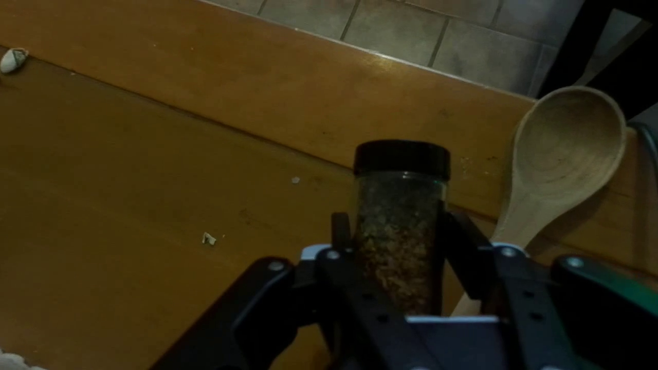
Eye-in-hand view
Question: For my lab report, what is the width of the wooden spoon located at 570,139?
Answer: ~5.1cm

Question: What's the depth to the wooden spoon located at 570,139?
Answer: ~21.5cm

